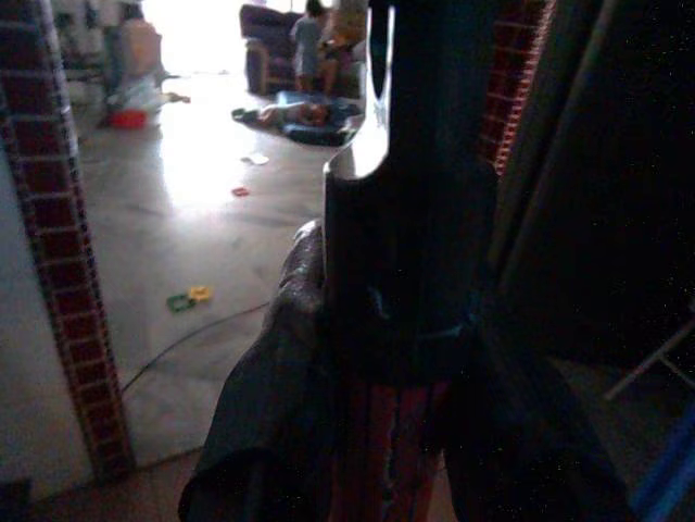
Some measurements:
Okay, how far behind pixel (33, 268) does pixel (59, 406) sit? (in centimeters) Digits only.
=> 12.8
Which is farther out, pixel (594, 87) or pixel (312, 287)?
=> pixel (594, 87)
closest to cam between pixel (62, 315) and pixel (556, 144)?
=> pixel (62, 315)
I want to know how far pixel (104, 361) is from the camera. (in centimeters) Digits only.
=> 72.3
